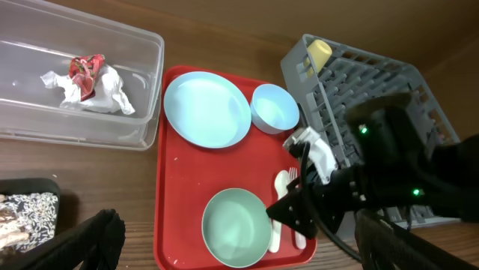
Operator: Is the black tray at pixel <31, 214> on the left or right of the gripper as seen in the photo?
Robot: left
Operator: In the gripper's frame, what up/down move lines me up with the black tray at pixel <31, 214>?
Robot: down 164 mm
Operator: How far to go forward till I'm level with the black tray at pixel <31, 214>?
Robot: 172 mm
